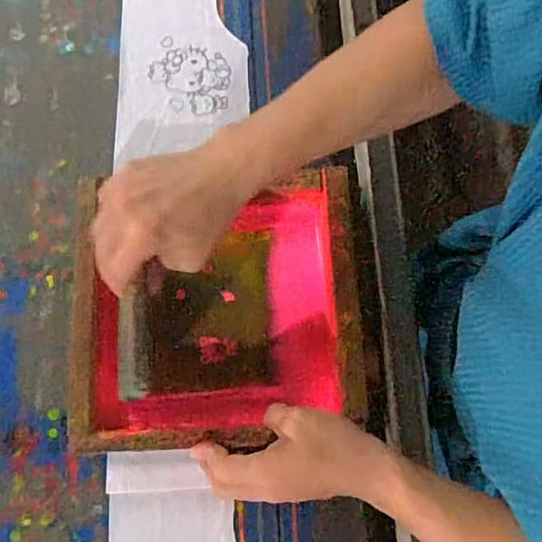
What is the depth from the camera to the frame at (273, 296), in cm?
49.9
